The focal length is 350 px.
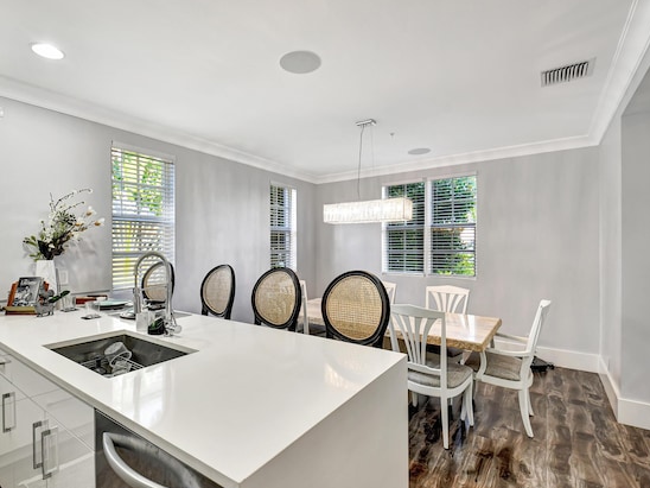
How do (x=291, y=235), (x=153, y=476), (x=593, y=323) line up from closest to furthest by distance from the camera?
1. (x=153, y=476)
2. (x=593, y=323)
3. (x=291, y=235)

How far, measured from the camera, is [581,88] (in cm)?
289

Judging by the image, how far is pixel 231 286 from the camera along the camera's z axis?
2.50 meters

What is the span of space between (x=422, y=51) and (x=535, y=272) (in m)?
3.23

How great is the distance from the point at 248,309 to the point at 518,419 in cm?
315

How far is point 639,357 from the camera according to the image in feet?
9.25

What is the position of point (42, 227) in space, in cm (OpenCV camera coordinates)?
(-228, -13, 267)

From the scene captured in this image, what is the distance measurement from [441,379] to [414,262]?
2.86 metres

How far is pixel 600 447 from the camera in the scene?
8.22 feet

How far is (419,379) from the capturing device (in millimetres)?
2587

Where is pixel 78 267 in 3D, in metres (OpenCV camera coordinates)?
(-2.12, 0.20, 2.87)

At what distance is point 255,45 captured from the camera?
2.15 metres

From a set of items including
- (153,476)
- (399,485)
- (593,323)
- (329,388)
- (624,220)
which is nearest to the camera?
(153,476)

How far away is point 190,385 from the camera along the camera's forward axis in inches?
42.0

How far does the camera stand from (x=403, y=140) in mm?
4083

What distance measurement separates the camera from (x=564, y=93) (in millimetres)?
2962

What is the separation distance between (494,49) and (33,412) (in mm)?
3048

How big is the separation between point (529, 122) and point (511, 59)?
1.45m

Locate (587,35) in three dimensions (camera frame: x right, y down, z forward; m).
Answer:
(1.54, -1.23, 2.17)

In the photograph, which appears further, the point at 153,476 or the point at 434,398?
the point at 434,398

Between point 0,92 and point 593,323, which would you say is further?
point 593,323

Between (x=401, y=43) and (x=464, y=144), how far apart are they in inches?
94.8
